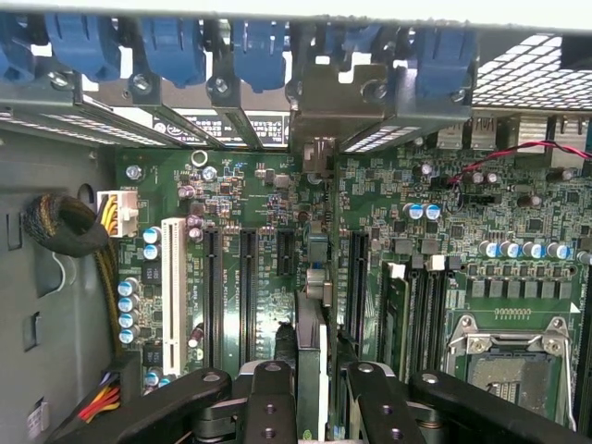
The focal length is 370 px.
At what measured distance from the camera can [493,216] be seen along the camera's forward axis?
208mm

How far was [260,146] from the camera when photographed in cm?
19.0

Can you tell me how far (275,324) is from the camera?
21.0cm

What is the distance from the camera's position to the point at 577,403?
220 mm

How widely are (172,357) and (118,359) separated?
0.032 metres

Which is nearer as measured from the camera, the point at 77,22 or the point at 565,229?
the point at 77,22

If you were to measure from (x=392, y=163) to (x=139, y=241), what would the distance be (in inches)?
5.83

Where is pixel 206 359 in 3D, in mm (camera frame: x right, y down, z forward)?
(-51, 76, 208)

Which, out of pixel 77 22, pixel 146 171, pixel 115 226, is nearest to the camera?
pixel 77 22

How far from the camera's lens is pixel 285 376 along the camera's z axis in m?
0.100

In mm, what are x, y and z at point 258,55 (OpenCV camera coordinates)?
(-8, -37, 78)

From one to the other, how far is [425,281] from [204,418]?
0.506 feet

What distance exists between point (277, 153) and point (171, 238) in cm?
7.3

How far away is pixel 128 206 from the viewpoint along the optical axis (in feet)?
0.618

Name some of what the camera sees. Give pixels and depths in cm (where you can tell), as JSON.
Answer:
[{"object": "motherboard", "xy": [259, 193], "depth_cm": 20.3}, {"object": "gpu", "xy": [314, 277]}, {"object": "processor socket", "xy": [504, 369], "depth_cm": 21.6}]

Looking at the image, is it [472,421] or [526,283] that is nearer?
[472,421]

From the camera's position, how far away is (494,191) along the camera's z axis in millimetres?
206

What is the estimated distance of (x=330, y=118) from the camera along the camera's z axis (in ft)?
0.363
